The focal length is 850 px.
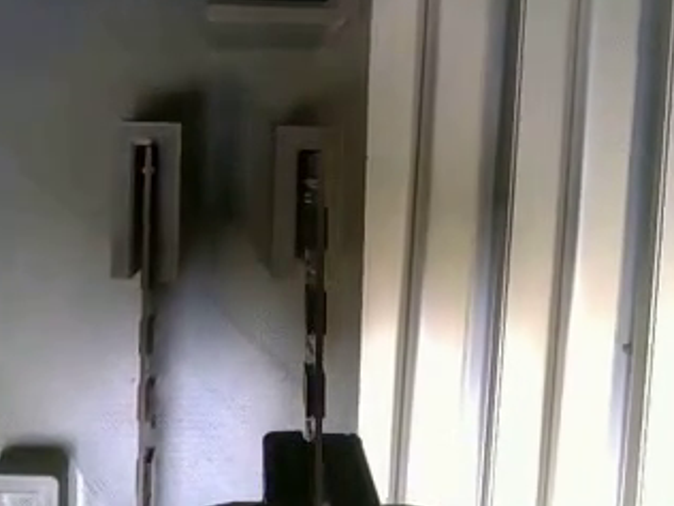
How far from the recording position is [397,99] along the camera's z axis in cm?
21.4

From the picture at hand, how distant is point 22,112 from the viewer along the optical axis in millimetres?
198

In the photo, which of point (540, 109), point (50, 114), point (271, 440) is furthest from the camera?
point (540, 109)

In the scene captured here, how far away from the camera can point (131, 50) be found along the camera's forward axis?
20.0 centimetres

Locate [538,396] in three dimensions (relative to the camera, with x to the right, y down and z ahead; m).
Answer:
(0.052, 0.037, 0.228)

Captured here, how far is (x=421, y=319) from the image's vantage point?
221 millimetres

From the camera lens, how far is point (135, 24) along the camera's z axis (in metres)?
0.199

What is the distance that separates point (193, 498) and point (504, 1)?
149 millimetres

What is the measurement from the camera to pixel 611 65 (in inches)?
8.68

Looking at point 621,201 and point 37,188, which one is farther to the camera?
point 621,201

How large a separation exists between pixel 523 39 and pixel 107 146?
108mm

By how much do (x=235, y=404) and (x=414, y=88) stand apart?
0.092m

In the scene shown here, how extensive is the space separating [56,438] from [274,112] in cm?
9.8

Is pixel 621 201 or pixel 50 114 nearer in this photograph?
pixel 50 114

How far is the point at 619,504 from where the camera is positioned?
235 millimetres

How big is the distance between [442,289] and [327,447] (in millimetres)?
71

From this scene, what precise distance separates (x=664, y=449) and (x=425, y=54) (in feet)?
0.400

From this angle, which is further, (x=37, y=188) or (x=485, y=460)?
(x=485, y=460)

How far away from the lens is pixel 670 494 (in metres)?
0.236

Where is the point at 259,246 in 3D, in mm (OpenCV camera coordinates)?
(-20, -2, 210)

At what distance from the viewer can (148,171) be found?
181 millimetres

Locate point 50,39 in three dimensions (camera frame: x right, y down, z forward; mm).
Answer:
(-70, -52, 197)

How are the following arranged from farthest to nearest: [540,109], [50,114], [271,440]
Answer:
1. [540,109]
2. [50,114]
3. [271,440]
